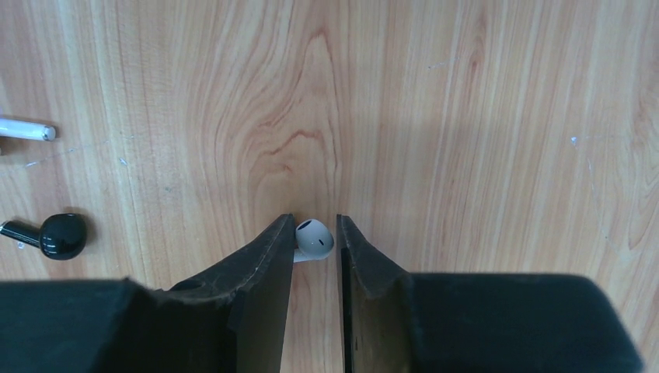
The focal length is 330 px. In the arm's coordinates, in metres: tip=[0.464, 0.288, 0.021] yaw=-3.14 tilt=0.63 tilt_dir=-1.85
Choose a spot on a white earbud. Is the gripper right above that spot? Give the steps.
White earbud: pixel (314, 237)
Spot straight below the gripper: (312, 224)
Offset right in the picture ≈ 0.001 m
Offset up in the picture ≈ -0.005 m
Picture right, in the arm's axes = (cos(yaw), sin(yaw)) = (cos(-3.14), sin(-3.14)) = (-1.000, -0.002)
Picture up, in the arm's axes = (-sin(yaw), cos(yaw)) = (0.002, -1.000)
Move = offset right × picture right + offset up × picture up = 0.001 × (-1.000, -0.002) + (-0.005) × (0.002, -1.000) = (-0.001, 0.005) m
Goal = tip + move = (0.464, 0.288) + (-0.001, 0.005) = (0.463, 0.293) m
Length of the move = √((-0.001)² + 0.005²) = 0.005 m
Lined up (within 0.02 m)? 0.005 < 0.02, so yes
